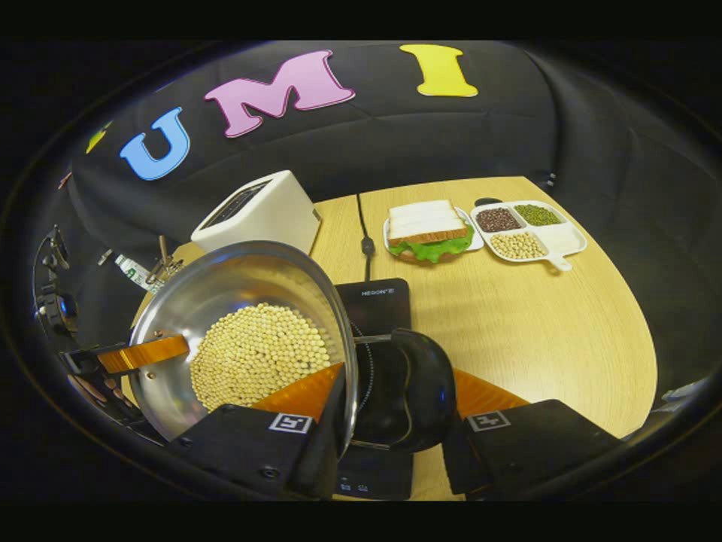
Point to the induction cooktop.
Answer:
(375, 305)

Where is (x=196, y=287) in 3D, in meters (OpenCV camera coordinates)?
(-0.193, 0.016, 0.207)

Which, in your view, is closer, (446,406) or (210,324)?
(446,406)

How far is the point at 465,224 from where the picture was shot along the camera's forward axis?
247mm

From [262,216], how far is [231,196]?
0.142 meters

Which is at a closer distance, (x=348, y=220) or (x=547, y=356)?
(x=547, y=356)

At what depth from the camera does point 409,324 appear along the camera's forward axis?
18.9 cm

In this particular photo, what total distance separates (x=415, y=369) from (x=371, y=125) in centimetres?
61.3

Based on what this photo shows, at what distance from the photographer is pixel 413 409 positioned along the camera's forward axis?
0.281 ft

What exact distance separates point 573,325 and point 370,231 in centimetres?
32.3

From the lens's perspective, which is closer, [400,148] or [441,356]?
[441,356]

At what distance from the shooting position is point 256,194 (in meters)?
0.275

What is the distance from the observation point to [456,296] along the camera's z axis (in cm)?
22.7

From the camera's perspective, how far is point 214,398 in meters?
0.154

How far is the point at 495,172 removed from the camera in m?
0.533

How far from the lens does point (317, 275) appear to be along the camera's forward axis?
149 millimetres

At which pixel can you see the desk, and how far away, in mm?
(551,330), 160 mm

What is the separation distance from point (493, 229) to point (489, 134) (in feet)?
1.501

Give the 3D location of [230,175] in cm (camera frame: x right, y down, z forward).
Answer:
(-45.9, -38.2, 59.9)

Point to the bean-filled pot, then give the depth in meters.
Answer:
[241,338], 0.202 meters
